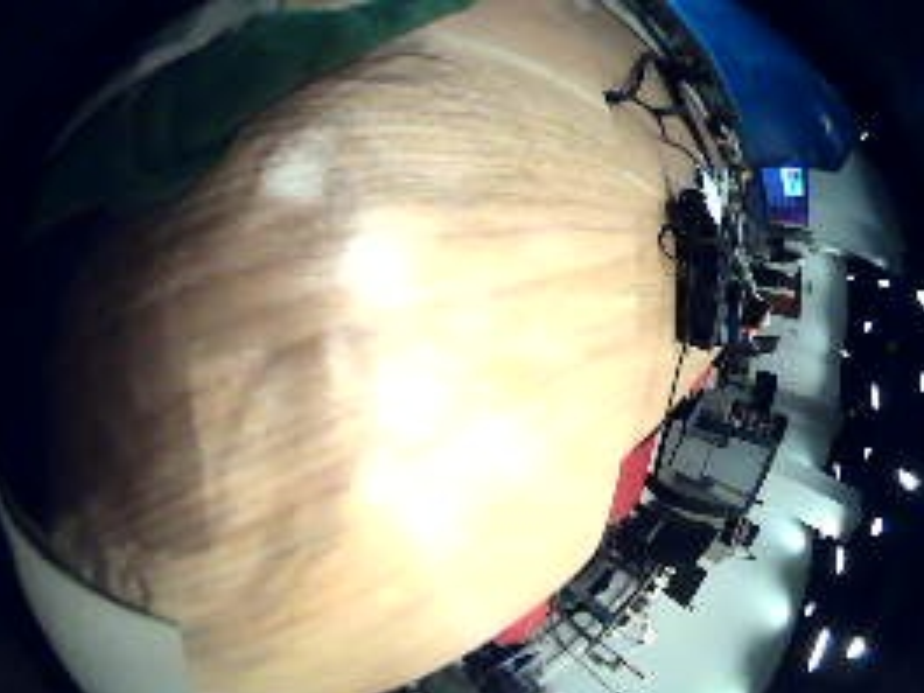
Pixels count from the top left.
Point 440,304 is 0 mm above the table.
